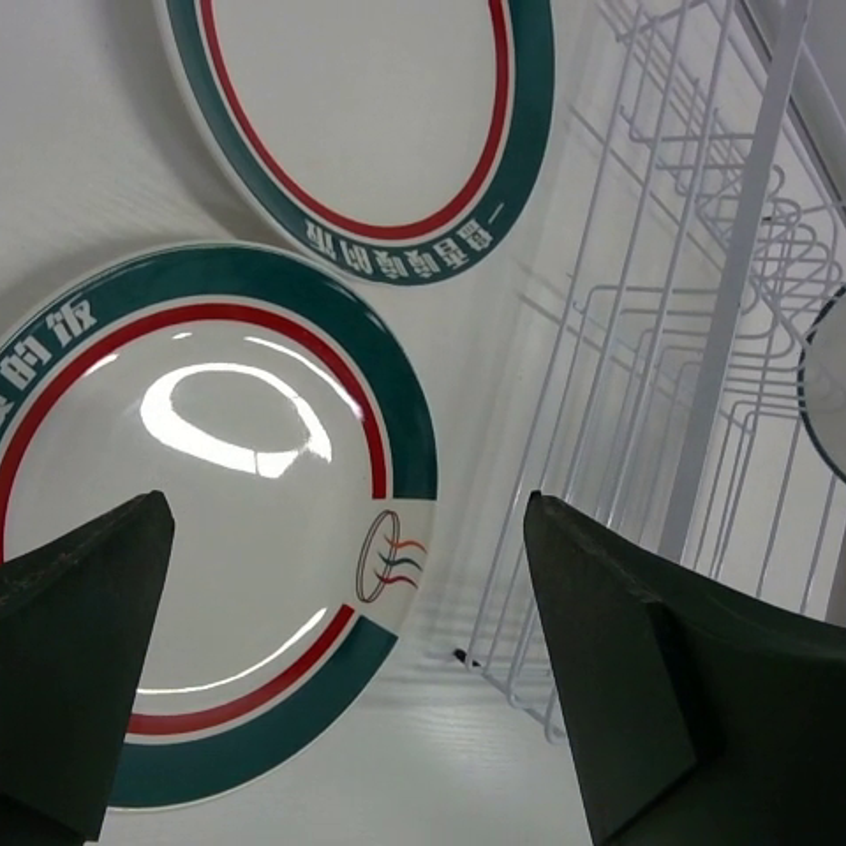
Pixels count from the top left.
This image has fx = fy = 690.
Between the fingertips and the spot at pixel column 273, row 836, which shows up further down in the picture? The spot at pixel column 273, row 836 is further down in the picture.
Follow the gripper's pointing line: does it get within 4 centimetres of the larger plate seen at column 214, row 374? no
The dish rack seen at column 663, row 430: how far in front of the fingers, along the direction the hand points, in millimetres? 224 millimetres along the approach axis.
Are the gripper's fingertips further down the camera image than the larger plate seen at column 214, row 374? Yes.
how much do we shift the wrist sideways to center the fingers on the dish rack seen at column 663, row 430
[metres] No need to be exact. My estimate is 0.21 metres to the right.
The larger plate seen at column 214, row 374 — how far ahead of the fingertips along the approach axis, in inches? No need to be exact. Still 4 inches.
